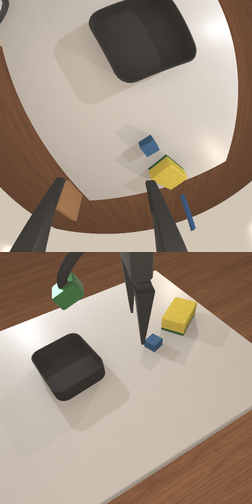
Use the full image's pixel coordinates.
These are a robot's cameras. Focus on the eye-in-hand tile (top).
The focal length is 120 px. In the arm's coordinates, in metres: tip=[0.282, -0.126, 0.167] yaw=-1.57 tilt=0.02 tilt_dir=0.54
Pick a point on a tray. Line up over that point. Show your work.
Tray: at (142, 38)
Where the gripper would land: (111, 119)
Error right in the image ≈ 0.052 m
Error up in the image ≈ 0.146 m
Image right, in the arm's axes = (cos(yaw), sin(yaw)) = (cos(-1.57), sin(-1.57)) = (0.001, -1.000)
Image up, in the arm's axes = (-sin(yaw), cos(yaw)) = (1.000, 0.001)
Move = error right × image right + error up × image up = 0.052 × (0.001, -1.000) + 0.146 × (1.000, 0.001) = (0.146, -0.052) m
Goal = tip + move = (0.282, -0.126) + (0.146, -0.052) = (0.428, -0.178) m
Length of the move = √(0.146² + (-0.052)²) = 0.155 m
Lined up already (within 0.02 m)? 0.155 ≥ 0.02, so no
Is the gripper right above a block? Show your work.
Block: at (148, 146)
Where the gripper would land: (111, 119)
Error right in the image ≈ 0.072 m
Error up in the image ≈ -0.045 m
Image right, in the arm's axes = (cos(yaw), sin(yaw)) = (cos(-1.57), sin(-1.57)) = (0.001, -1.000)
Image up, in the arm's axes = (-sin(yaw), cos(yaw)) = (1.000, 0.001)
Move = error right × image right + error up × image up = 0.072 × (0.001, -1.000) + (-0.045) × (1.000, 0.001) = (-0.045, -0.072) m
Goal = tip + move = (0.282, -0.126) + (-0.045, -0.072) = (0.237, -0.198) m
Length of the move = √((-0.045)² + (-0.072)²) = 0.085 m
Lined up (within 0.02 m)? 0.085 ≥ 0.02, so no
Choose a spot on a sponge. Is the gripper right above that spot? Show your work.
Sponge: at (167, 172)
Where the gripper would land: (111, 119)
Error right in the image ≈ 0.125 m
Error up in the image ≈ -0.109 m
Image right, in the arm's axes = (cos(yaw), sin(yaw)) = (cos(-1.57), sin(-1.57)) = (0.001, -1.000)
Image up, in the arm's axes = (-sin(yaw), cos(yaw)) = (1.000, 0.001)
Move = error right × image right + error up × image up = 0.125 × (0.001, -1.000) + (-0.109) × (1.000, 0.001) = (-0.109, -0.125) m
Goal = tip + move = (0.282, -0.126) + (-0.109, -0.125) = (0.173, -0.251) m
Length of the move = √((-0.109)² + (-0.125)²) = 0.166 m
Lined up (within 0.02 m)? 0.166 ≥ 0.02, so no
